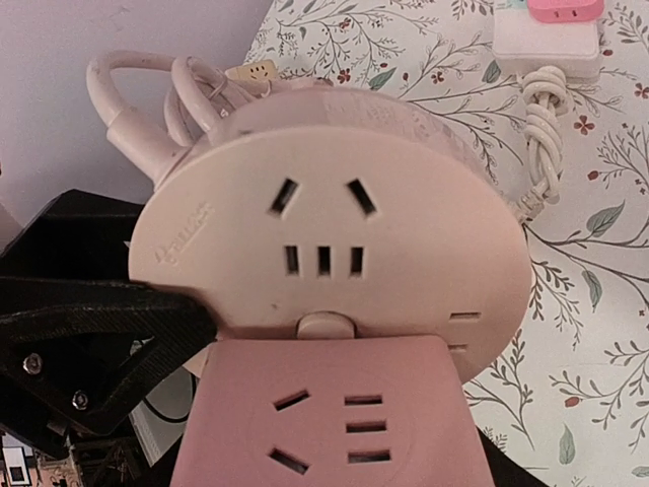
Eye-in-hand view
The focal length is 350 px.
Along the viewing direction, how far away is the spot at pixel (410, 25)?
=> It's 28.2 cm away.
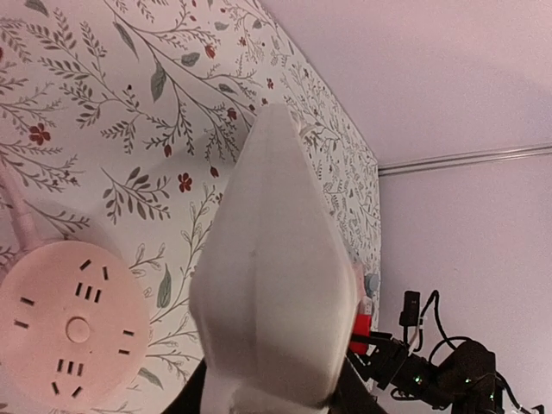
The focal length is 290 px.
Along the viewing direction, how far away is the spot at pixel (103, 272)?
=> It's 14.7 cm away.
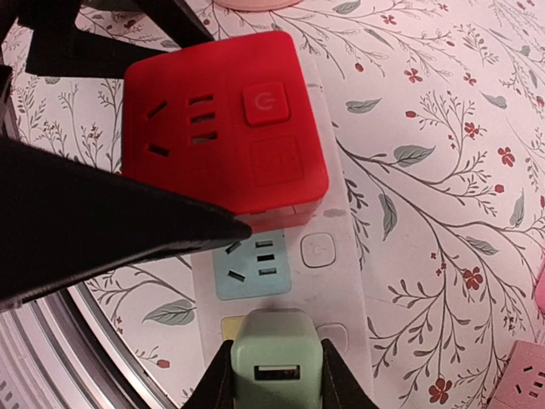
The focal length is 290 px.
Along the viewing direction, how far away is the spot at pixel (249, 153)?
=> It's 7.7 cm away.
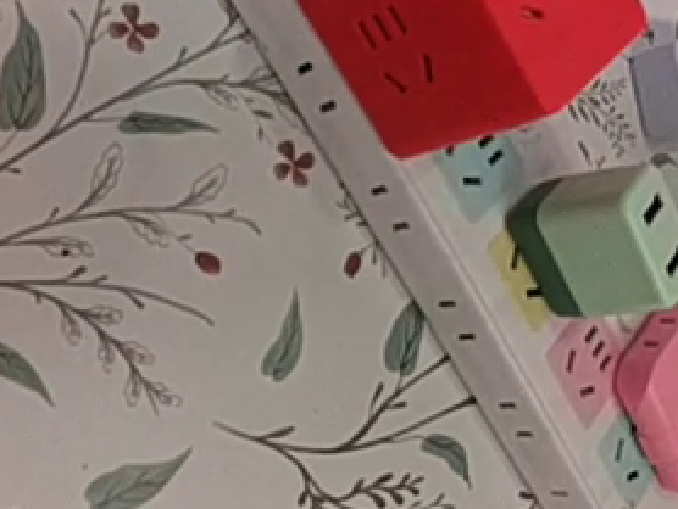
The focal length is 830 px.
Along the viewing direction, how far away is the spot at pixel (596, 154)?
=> It's 33.5 cm away.
